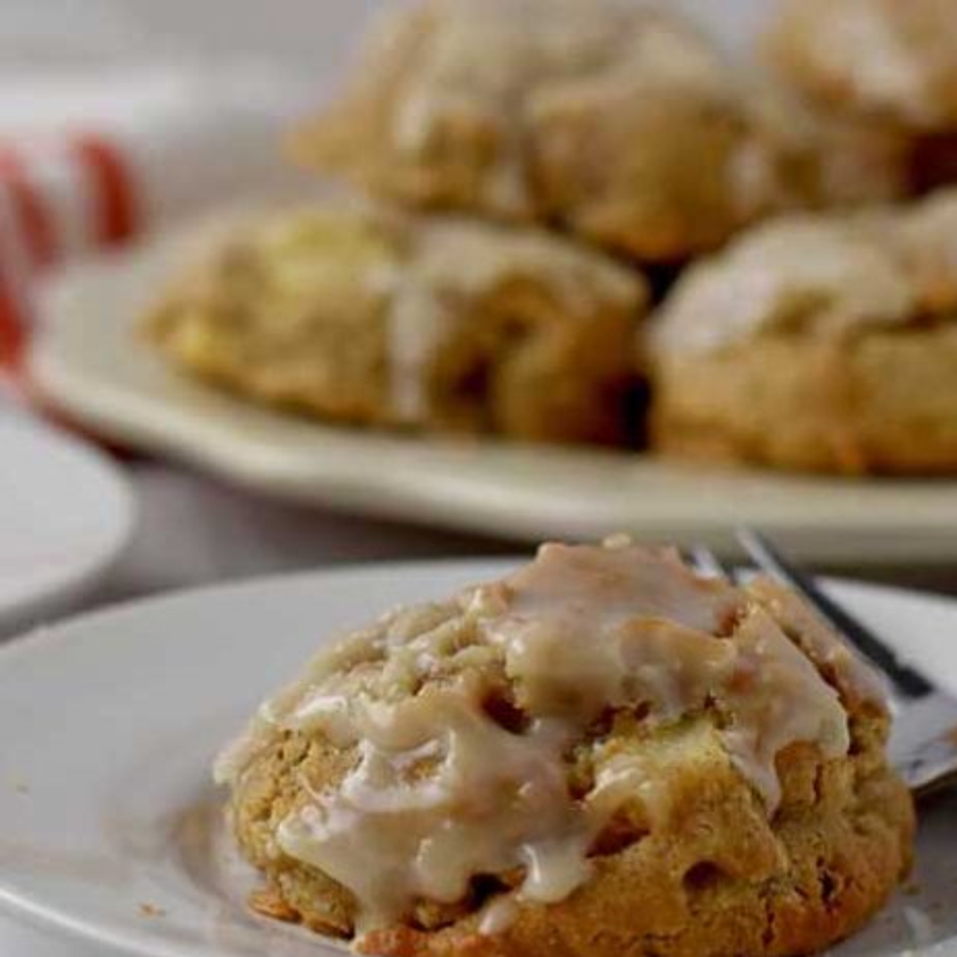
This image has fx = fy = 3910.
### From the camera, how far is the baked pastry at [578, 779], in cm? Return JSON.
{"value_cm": 46.4}

